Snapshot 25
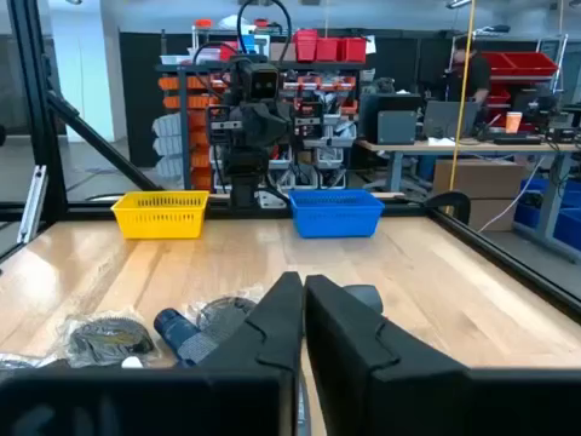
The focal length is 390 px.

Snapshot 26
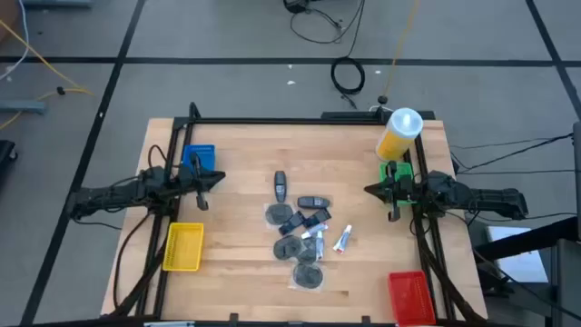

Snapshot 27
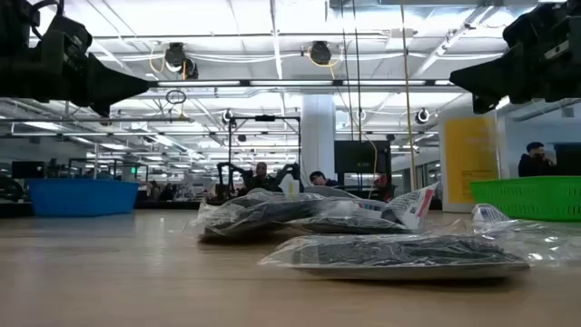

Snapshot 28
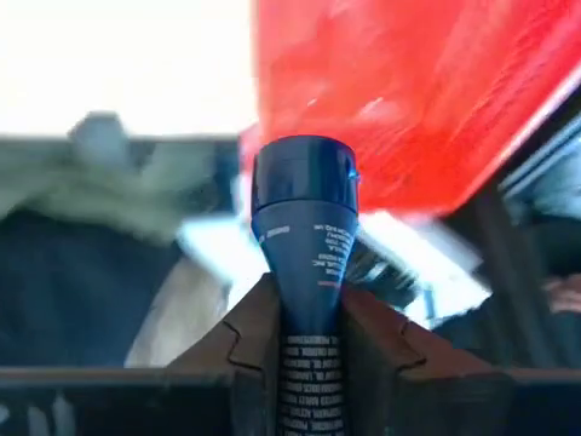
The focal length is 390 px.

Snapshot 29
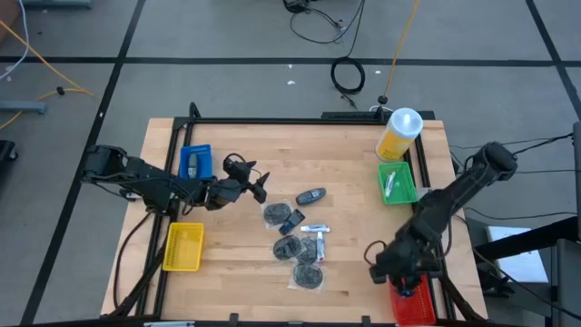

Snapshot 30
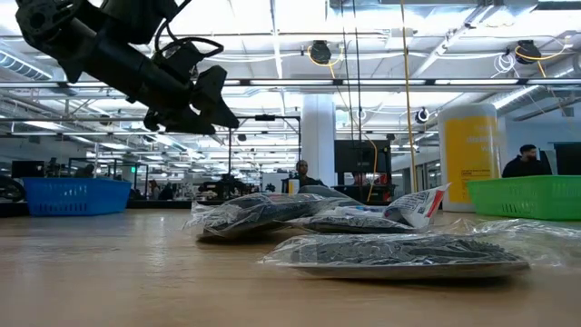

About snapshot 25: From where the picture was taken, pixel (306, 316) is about 9.2 cm away.
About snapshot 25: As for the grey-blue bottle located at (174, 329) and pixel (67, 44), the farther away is pixel (67, 44).
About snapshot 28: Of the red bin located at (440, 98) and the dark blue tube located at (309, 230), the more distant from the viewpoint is the red bin.
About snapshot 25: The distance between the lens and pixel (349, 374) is 6.9 cm.
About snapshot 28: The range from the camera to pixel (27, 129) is 20.0 cm.
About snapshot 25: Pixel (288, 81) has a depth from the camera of 202.8 cm.
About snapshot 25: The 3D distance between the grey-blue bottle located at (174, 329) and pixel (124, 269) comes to 21.4 cm.
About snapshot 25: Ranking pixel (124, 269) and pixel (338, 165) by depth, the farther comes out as pixel (338, 165).
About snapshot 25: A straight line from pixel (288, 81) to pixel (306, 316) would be 206.3 cm long.
